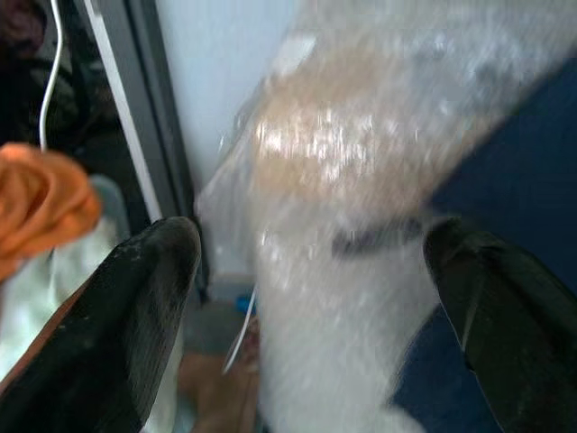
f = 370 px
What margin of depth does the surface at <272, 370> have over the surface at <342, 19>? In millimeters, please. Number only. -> 71
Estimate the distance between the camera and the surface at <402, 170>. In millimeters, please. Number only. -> 158
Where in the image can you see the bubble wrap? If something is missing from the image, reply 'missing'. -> <343, 180>
